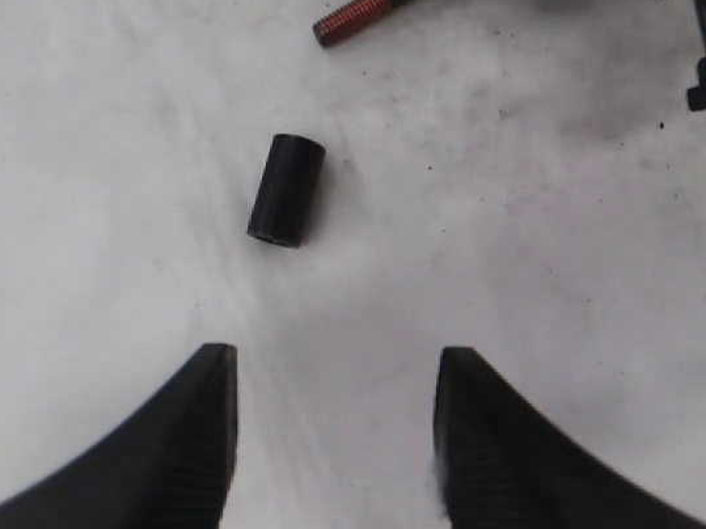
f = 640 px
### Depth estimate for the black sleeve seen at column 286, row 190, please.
~197 mm

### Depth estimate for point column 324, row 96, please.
~215 mm

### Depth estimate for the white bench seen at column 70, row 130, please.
~209 mm

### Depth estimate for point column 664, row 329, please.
~218 mm

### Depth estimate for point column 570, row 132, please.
~220 mm

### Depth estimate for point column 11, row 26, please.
~209 mm

